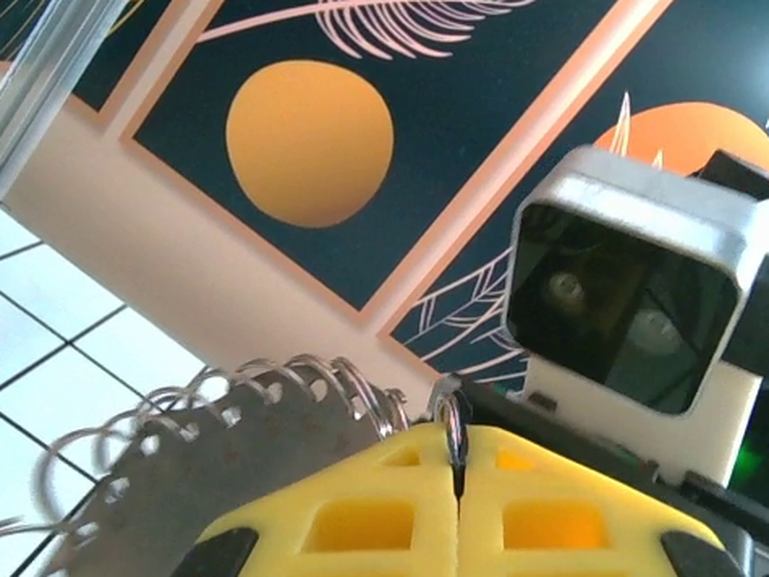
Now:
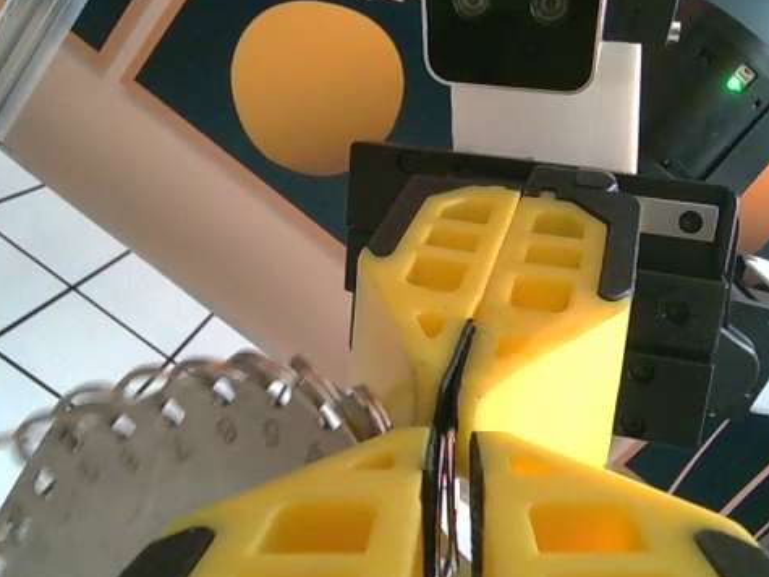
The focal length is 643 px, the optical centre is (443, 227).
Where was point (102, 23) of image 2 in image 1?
[102, 85]
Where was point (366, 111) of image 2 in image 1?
[355, 165]
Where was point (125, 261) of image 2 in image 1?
[121, 315]
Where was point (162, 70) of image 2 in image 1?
[160, 128]
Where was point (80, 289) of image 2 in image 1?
[76, 344]
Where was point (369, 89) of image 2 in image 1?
[360, 143]
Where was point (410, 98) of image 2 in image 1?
[398, 149]
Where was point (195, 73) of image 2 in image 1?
[191, 131]
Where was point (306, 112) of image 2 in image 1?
[299, 166]
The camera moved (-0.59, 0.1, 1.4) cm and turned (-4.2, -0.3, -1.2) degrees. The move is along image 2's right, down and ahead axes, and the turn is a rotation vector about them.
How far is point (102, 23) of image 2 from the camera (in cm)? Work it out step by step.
Same point in image 1: (102, 85)
Lens distortion: small
With the camera's turn undone = (102, 85) rotated by (4.2, 0.3, 1.2) degrees = (103, 28)
Disparity in y = 28 - 23 = 5 px, too small to triangulate
Depth by eye ≈ 64.4 cm
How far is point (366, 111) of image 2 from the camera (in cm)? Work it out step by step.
Same point in image 1: (355, 165)
Lens distortion: small
With the camera's turn undone = (355, 165) rotated by (4.2, 0.3, 1.2) degrees = (359, 115)
Disparity in x = 359 - 366 = -7 px, too small to triangulate
Depth by eye ≈ 65.9 cm
